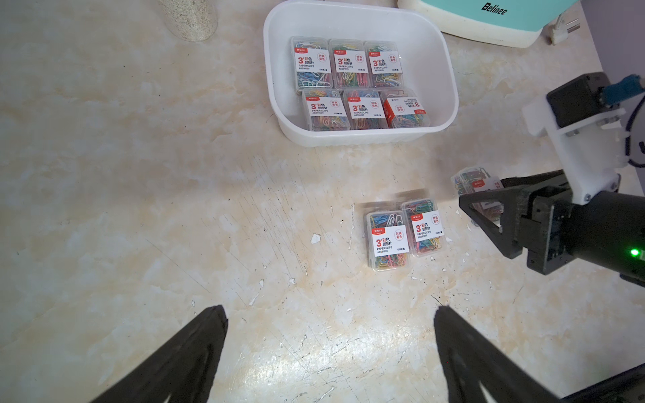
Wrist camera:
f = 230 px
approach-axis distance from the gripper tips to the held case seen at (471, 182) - 18.6 centimetres
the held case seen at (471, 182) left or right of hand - right
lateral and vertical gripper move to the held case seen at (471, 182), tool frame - right: 17.7 centimetres, down: 2.1 centimetres
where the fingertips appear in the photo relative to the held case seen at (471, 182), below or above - below
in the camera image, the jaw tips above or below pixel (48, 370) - above
